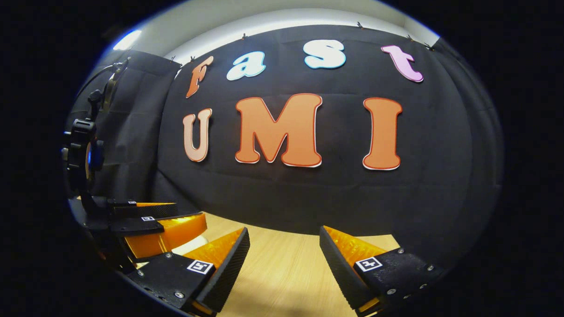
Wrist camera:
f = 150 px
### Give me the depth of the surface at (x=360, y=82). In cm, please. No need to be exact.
Roughly 43 centimetres.

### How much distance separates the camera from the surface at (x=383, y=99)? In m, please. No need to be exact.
Close to 0.41 metres.

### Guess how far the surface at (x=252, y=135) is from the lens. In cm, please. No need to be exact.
57 centimetres or so.

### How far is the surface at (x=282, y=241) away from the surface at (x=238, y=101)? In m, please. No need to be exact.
My estimate is 0.71 metres.

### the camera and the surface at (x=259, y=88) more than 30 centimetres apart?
yes

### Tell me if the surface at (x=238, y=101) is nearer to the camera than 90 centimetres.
yes

